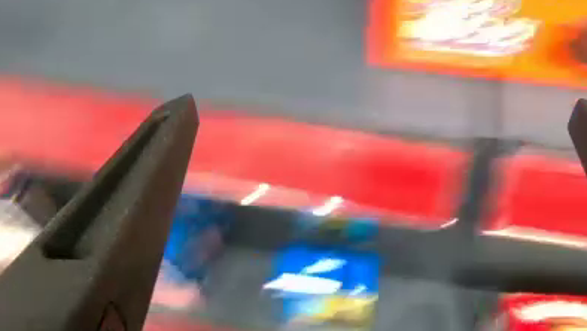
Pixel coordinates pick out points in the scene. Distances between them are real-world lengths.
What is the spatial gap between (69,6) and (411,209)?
0.213 metres

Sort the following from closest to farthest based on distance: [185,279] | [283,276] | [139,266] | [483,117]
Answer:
[139,266] → [483,117] → [283,276] → [185,279]

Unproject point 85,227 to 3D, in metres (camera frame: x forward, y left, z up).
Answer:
(0.088, 0.035, -0.010)

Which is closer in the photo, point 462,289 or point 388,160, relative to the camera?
point 388,160

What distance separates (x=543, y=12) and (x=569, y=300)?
363 mm

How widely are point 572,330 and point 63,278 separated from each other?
0.481 metres

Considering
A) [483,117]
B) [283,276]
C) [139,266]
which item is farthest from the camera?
[283,276]

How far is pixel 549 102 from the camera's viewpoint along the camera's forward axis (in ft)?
0.688

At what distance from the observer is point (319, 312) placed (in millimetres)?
521

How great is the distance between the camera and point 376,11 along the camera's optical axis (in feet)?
0.827

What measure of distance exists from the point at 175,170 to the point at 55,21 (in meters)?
0.202

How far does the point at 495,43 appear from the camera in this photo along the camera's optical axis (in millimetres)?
205

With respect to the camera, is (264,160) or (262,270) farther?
(262,270)

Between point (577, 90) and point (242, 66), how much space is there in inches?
6.31

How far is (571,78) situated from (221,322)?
0.489 m

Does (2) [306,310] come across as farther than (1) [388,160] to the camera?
Yes

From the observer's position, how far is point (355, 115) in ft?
0.705

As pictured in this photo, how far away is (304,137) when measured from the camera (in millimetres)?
214

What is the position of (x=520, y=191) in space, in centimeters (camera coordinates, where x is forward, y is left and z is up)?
(20.6, -10.0, -1.2)

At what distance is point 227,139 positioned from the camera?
227 millimetres

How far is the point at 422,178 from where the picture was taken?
211 mm

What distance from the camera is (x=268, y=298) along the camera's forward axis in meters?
0.599

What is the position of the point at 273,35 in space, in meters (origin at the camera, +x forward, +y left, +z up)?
(0.249, 0.010, 0.067)
